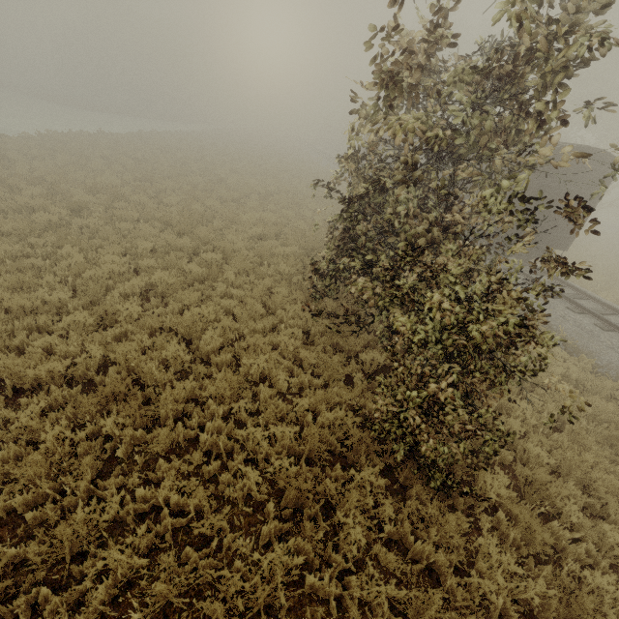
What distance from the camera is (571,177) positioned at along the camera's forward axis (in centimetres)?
1185

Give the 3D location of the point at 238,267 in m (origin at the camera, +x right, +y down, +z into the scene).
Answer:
(-2.24, -1.32, 9.74)

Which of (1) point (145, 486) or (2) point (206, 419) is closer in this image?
(1) point (145, 486)

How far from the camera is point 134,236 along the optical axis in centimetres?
1118

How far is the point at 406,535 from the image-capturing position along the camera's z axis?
4363 millimetres

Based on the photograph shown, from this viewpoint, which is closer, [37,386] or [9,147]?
[37,386]

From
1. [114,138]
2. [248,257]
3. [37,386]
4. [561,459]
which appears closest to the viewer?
[37,386]

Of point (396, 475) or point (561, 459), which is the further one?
point (561, 459)

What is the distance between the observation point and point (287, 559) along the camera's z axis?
3.80 metres

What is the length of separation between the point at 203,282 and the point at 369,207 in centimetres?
567

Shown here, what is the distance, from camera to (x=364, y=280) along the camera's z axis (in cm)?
596

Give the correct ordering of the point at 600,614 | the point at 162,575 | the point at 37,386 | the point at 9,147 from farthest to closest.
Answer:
the point at 9,147, the point at 37,386, the point at 600,614, the point at 162,575

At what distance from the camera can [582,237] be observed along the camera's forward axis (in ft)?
83.8

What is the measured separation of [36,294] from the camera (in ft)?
23.2

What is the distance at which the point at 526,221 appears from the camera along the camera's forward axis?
11.1 ft

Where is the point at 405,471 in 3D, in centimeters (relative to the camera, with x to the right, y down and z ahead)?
(149, 251, 479)

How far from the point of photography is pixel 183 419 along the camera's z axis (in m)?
5.52

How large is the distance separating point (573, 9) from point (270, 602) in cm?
749

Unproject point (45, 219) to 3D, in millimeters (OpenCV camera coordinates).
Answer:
(-8729, -2995, 10250)

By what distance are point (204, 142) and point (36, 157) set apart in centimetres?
2036

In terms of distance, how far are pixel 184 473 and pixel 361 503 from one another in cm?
269
